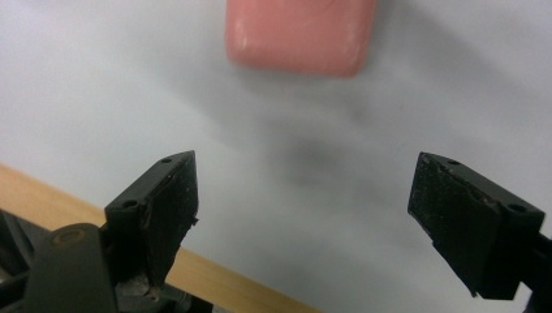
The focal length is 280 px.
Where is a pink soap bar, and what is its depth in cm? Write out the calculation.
Location: (290, 35)
Opposite edges: (225, 37), (369, 37)
Apparent span = 369 − 225 = 144 px
True span ≈ 5.1 cm
Distance = focal length × true span / apparent span = 280 × 5.1 / 144 = 9.9 cm
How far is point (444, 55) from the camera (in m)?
0.129
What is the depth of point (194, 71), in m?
0.132
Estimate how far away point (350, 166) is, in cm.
14.6
